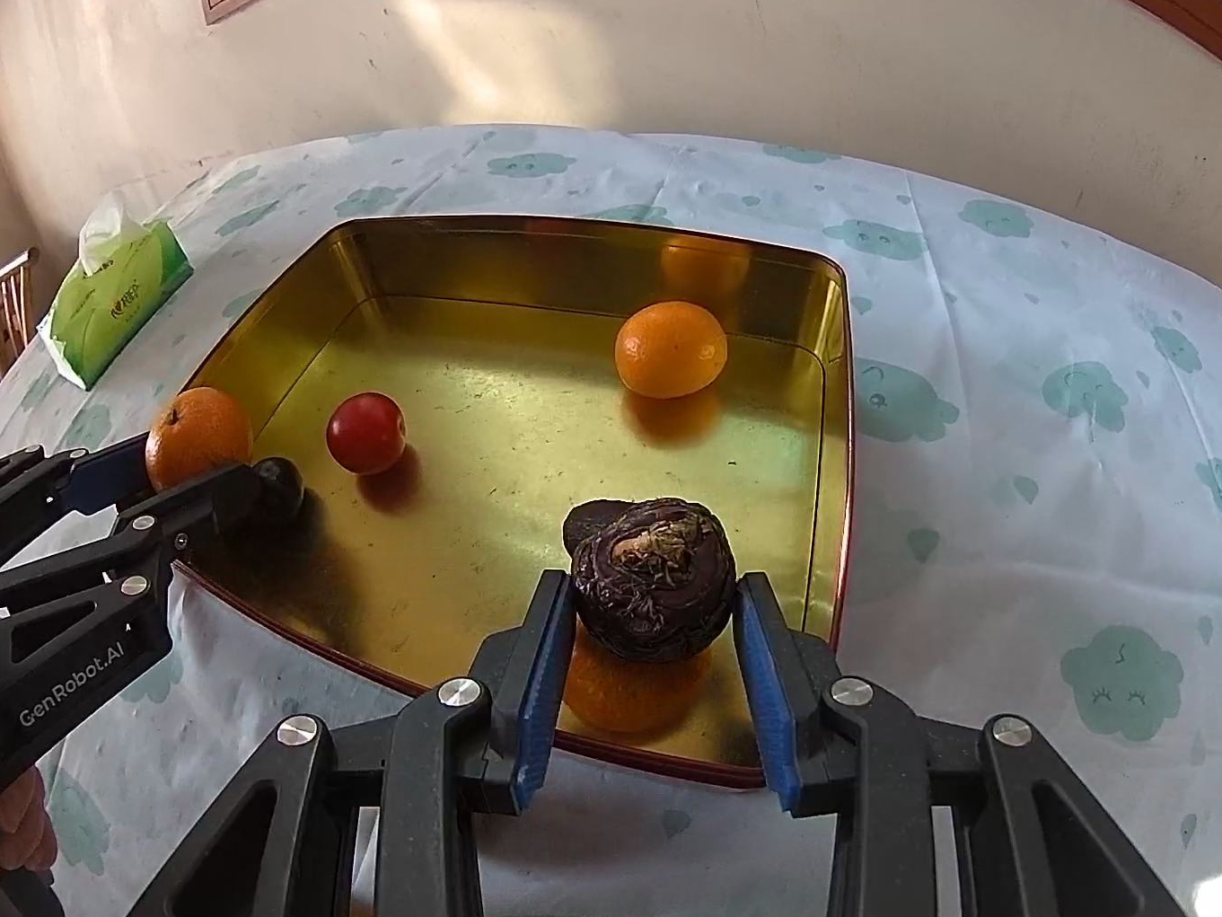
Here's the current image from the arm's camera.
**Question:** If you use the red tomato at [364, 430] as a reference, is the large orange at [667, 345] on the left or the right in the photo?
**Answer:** Right.

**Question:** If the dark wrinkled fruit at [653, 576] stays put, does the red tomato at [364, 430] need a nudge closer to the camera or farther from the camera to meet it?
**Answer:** Closer.

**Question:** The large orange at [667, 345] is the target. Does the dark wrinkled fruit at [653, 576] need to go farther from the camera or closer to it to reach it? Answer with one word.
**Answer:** Farther.

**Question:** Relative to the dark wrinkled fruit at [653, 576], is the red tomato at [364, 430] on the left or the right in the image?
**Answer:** Left.

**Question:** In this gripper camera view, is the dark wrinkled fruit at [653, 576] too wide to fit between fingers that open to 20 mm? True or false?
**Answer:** True.

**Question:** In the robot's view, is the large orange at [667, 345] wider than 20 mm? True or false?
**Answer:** True.

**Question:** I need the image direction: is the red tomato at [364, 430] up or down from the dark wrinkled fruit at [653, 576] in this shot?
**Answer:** Up.

